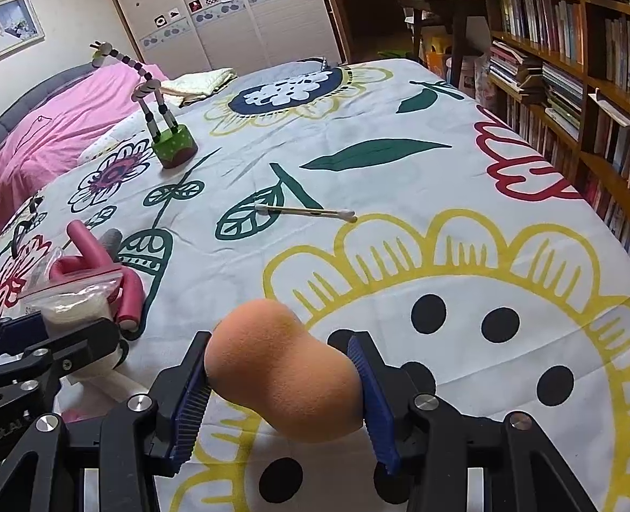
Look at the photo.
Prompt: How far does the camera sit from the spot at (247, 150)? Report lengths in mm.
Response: 297

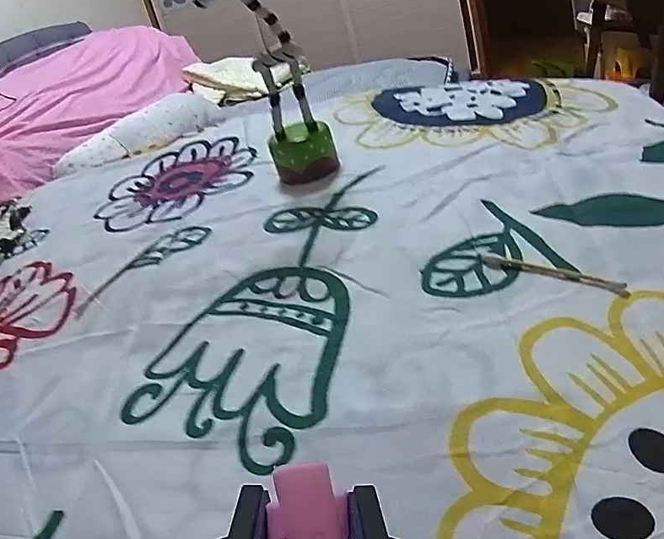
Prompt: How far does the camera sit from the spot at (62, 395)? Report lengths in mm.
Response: 231

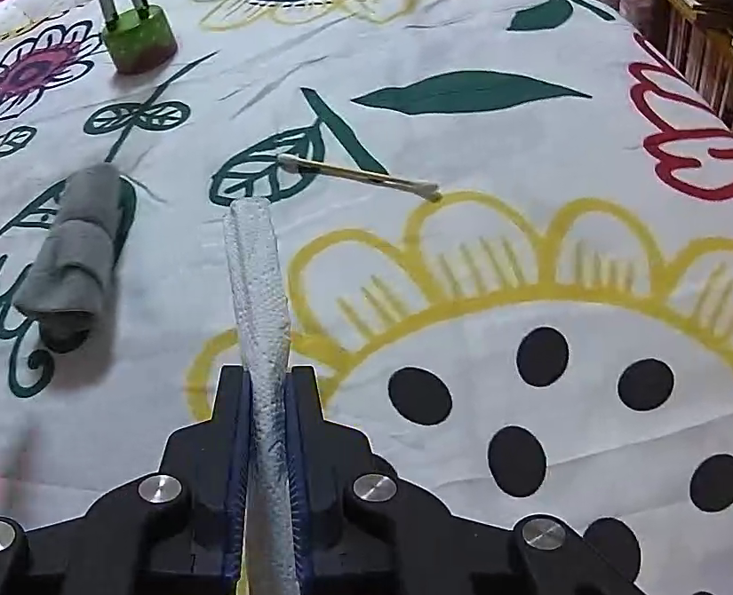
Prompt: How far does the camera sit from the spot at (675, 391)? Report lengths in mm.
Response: 147

